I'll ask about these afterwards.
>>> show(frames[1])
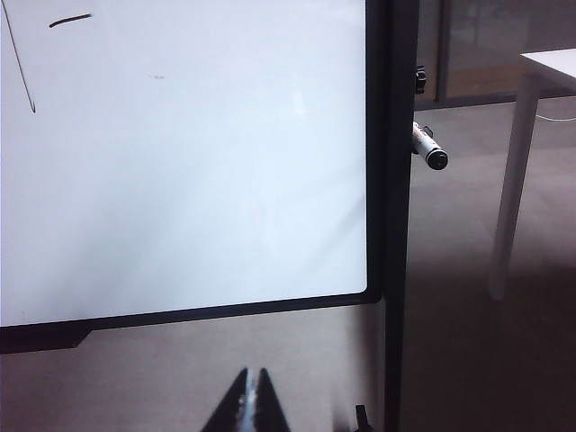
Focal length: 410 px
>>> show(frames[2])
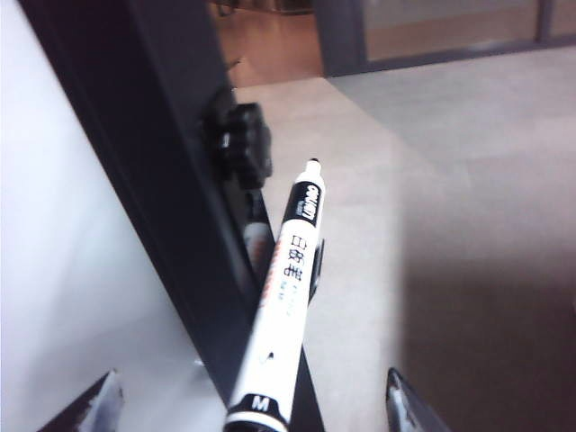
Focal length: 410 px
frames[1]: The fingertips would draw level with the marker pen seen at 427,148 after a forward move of 25.6 cm.
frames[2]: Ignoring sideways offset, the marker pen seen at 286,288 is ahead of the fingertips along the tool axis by 3.6 cm.
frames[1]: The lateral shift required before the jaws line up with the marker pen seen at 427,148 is 11.3 cm to the right.
